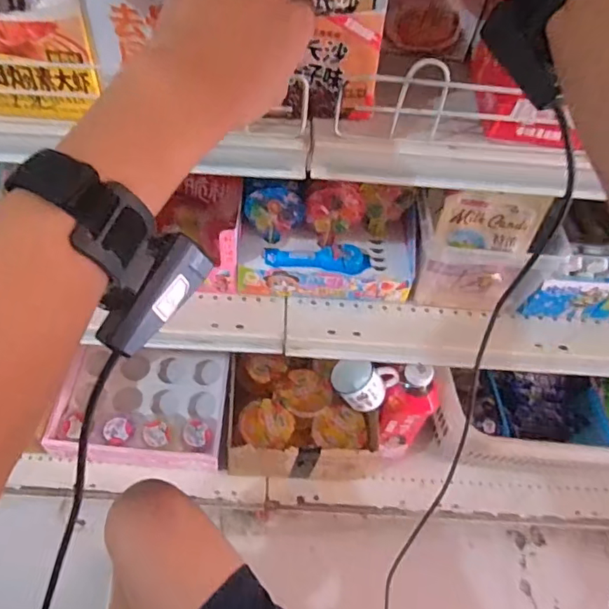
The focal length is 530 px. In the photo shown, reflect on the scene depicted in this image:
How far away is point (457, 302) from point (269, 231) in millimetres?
251

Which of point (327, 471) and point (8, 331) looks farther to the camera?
point (327, 471)

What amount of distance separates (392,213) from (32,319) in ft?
1.726

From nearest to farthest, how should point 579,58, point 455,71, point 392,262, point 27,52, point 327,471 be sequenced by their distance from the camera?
point 579,58 → point 27,52 → point 455,71 → point 392,262 → point 327,471

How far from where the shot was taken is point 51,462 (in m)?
0.903

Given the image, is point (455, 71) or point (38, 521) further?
point (38, 521)

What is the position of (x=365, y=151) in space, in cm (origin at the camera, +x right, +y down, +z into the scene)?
(4.7, -12.1, 41.7)

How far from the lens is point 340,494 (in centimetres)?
95.2

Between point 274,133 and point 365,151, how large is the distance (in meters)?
0.073

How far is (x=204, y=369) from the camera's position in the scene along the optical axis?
1.042 meters

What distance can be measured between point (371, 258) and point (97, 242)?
465 mm

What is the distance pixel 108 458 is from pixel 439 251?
2.210ft

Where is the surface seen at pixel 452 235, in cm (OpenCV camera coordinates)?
(16.9, -8.0, 62.1)

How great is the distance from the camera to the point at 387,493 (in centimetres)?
96.9

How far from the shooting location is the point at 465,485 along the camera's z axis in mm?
1000

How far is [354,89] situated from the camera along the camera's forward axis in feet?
1.311

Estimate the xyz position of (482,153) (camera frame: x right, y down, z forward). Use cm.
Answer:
(13.4, -11.5, 41.0)

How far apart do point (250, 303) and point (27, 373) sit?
453mm

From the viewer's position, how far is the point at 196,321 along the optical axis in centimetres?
63.4

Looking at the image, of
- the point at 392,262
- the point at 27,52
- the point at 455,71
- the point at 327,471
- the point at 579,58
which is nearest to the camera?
the point at 579,58

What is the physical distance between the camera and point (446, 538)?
1.058 metres

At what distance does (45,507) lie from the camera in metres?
1.026

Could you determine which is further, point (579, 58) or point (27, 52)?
point (27, 52)
